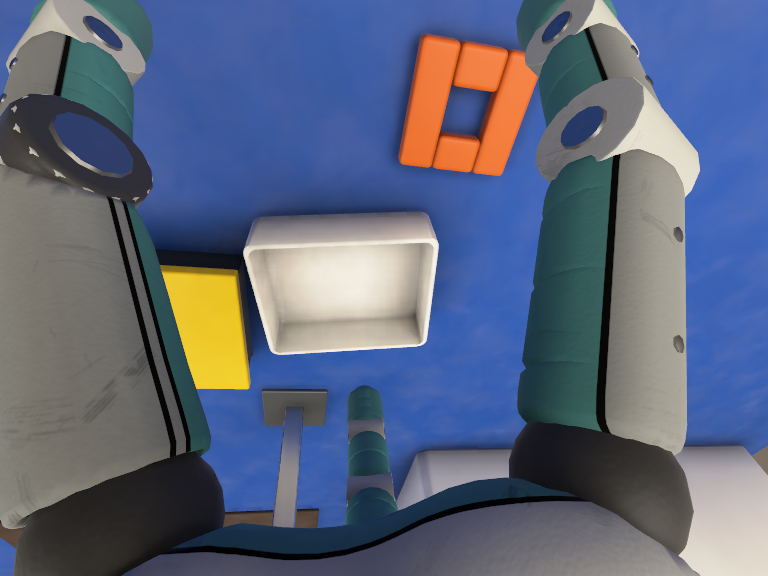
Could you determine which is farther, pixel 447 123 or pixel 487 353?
pixel 487 353

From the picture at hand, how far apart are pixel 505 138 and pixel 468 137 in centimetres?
2.3

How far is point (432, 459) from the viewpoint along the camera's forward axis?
1.692 ft

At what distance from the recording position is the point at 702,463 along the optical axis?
0.576 meters

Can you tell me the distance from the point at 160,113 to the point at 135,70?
18.4cm

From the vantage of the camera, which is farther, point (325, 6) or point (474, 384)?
point (474, 384)

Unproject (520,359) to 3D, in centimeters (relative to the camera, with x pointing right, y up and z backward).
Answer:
(14.9, -7.8, -41.5)

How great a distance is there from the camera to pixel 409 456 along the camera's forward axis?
54.1cm

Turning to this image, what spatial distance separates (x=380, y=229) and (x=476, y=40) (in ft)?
0.403

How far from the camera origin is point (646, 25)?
0.717ft

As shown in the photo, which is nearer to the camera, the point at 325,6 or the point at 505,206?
the point at 325,6

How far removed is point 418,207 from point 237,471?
455mm

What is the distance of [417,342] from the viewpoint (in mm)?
323

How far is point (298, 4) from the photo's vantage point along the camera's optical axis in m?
0.198

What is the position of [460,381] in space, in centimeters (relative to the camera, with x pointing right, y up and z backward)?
(8.7, -10.6, -43.2)

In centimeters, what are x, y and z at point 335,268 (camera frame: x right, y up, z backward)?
(-3.9, 1.6, -30.7)

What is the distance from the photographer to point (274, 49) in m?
0.210

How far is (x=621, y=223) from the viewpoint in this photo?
4.9cm

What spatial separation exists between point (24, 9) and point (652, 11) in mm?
332

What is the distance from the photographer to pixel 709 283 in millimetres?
364

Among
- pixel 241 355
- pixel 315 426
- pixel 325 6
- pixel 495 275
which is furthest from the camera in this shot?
pixel 315 426

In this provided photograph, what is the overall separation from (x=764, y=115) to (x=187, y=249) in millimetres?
419

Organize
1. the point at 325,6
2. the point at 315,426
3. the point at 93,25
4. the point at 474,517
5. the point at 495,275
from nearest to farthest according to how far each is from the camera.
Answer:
the point at 474,517 < the point at 93,25 < the point at 325,6 < the point at 495,275 < the point at 315,426
